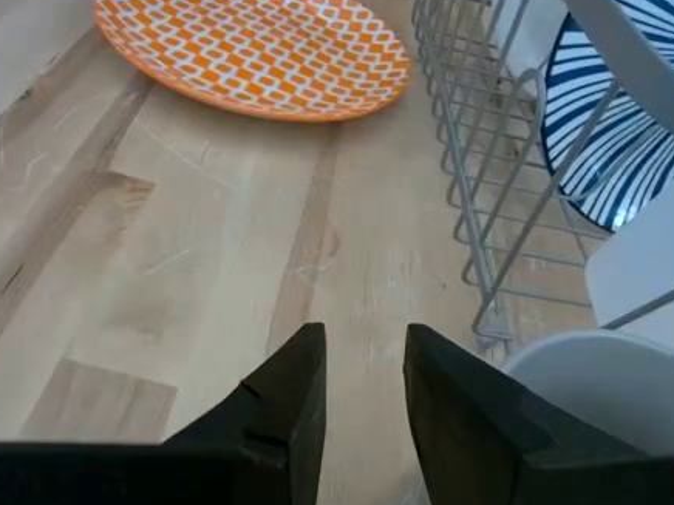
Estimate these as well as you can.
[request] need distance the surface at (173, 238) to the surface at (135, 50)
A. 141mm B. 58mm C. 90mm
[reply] A.
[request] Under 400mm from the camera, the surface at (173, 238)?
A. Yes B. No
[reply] A.
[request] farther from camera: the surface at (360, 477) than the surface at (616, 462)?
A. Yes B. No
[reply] A.
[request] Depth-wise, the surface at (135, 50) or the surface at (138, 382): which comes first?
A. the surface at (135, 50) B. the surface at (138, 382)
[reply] B.
